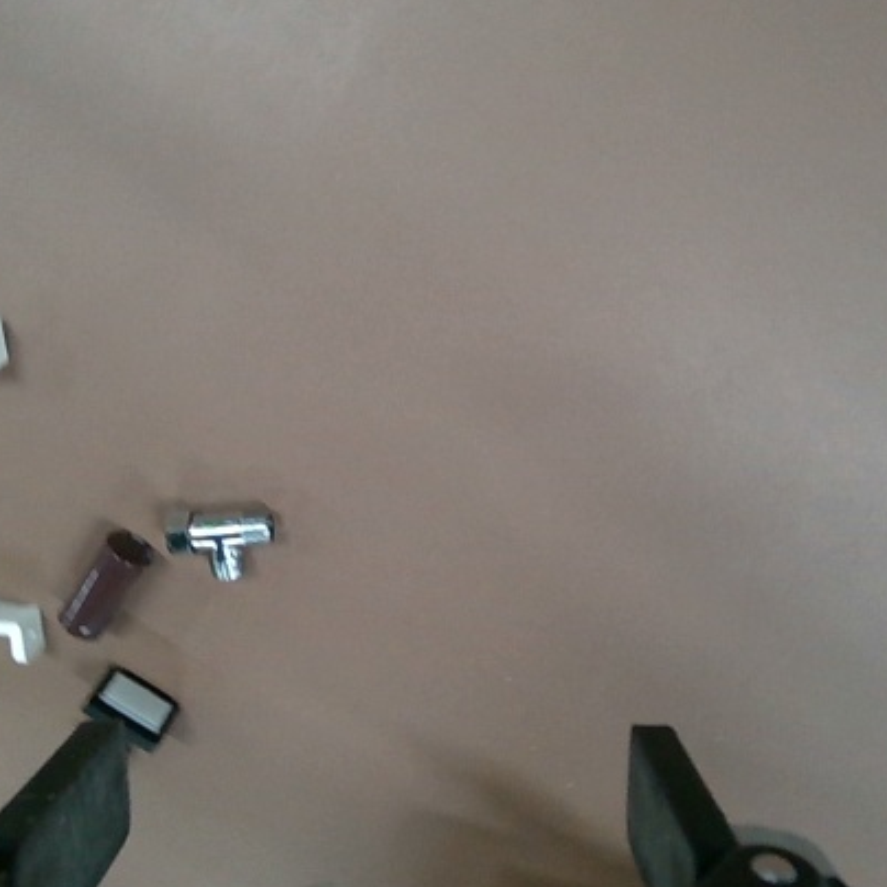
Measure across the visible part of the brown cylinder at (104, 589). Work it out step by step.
Physical size ≈ 6.7 cm
Edge pixels: (76, 636), (137, 537)
Size in pixels = √((137 - 76)² + (636 - 537)²) = 116 px
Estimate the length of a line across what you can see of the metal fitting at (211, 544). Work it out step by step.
Physical size ≈ 5.7 cm
Edge pixels: (168, 546), (266, 543)
Size in pixels = √((266 - 168)² + (546 - 543)²) = 98 px
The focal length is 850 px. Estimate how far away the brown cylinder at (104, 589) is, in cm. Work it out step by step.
Distance from the camera = focal length · physical size / size in pixels = 850 · 6.7 / 116 = 49.1 cm
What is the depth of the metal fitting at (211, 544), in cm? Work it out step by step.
Distance from the camera = focal length · physical size / size in pixels = 850 · 5.7 / 98 = 49.4 cm
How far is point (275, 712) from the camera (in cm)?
52.7
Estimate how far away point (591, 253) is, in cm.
44.0
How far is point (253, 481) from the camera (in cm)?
48.4
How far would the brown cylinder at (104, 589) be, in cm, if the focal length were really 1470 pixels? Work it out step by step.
Distance from the camera = focal length · physical size / size in pixels = 1470 · 6.7 / 116 = 84.9 cm
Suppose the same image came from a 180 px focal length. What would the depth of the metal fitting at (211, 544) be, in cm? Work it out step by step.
Distance from the camera = focal length · physical size / size in pixels = 180 · 5.7 / 98 = 10.5 cm
